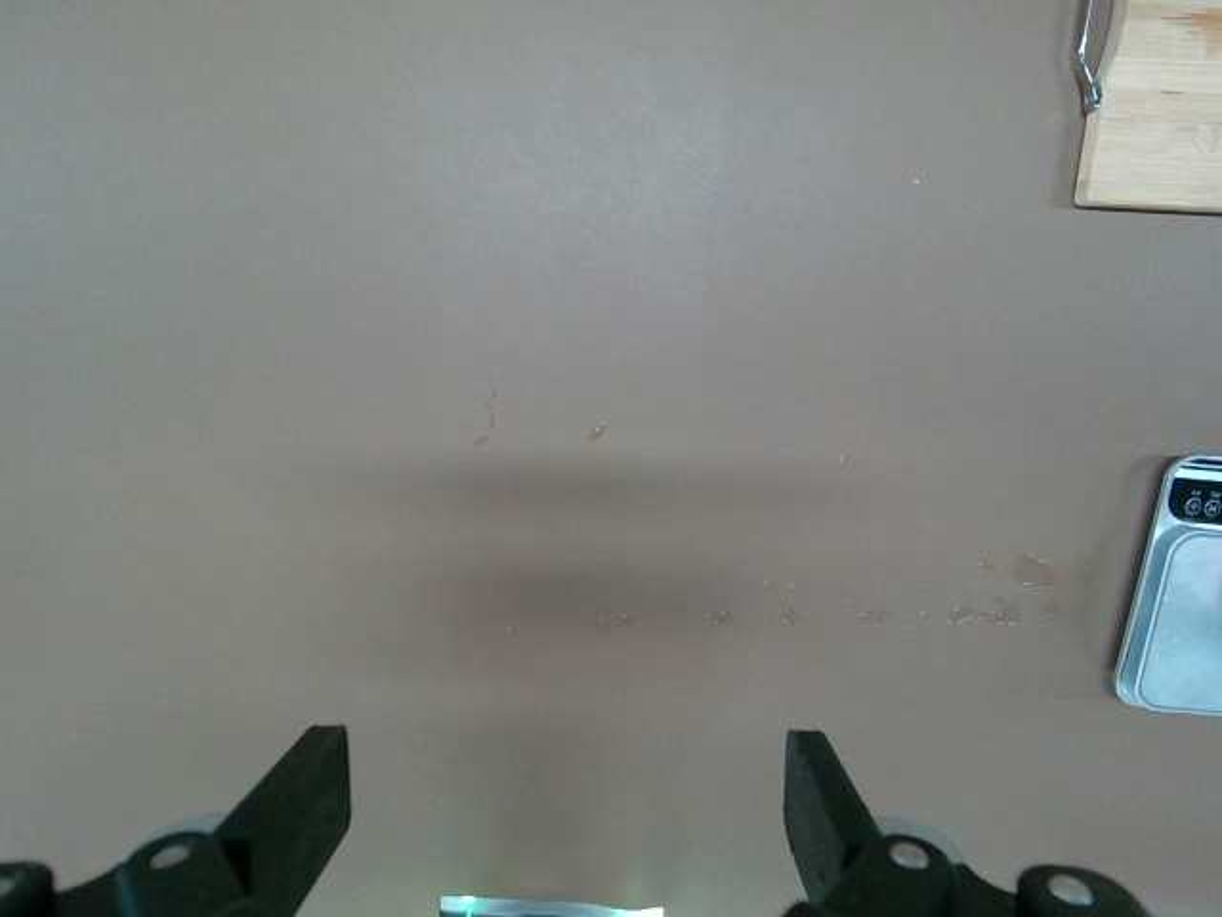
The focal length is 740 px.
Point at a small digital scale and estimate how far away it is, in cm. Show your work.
Pixel: (1169, 669)
Edges: (1168, 469), (1168, 711)
Span in pixels = 711 - 469 = 242 px
Actual span ≈ 18.7 cm
Distance = focal length × actual span / span in pixels = 740 × 18.7 / 242 = 57.2 cm
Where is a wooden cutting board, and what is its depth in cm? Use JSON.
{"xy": [1152, 142], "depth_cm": 49.9}
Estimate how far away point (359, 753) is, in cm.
60.8
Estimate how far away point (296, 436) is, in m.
0.550
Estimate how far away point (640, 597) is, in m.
0.578
